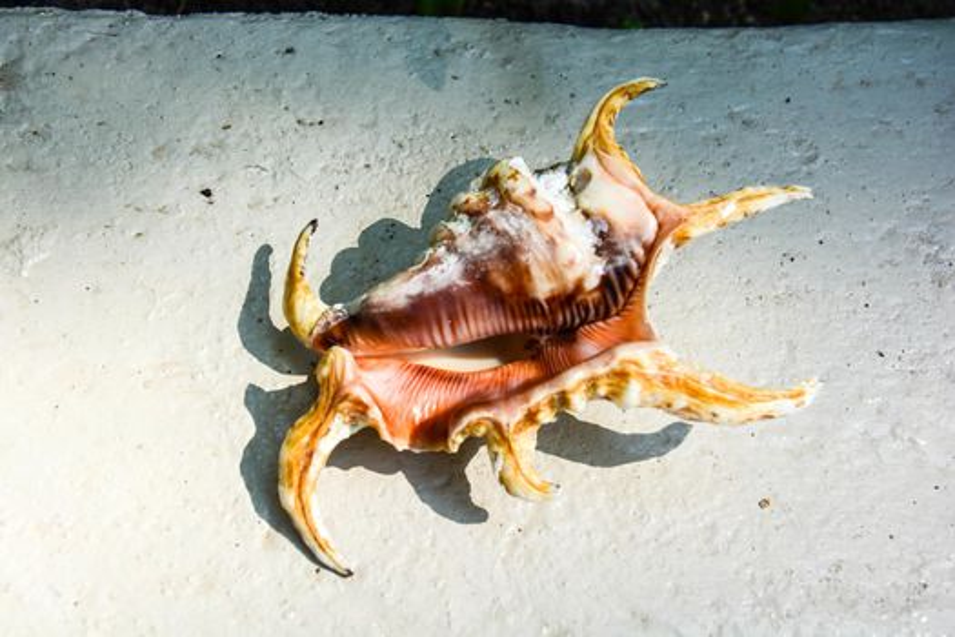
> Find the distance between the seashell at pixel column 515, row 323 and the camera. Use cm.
43.1
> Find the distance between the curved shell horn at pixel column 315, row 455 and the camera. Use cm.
41.5
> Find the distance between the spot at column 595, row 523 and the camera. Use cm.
42.9
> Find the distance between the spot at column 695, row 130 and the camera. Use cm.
50.3
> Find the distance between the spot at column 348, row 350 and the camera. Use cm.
42.9
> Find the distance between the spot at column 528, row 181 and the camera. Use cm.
42.3
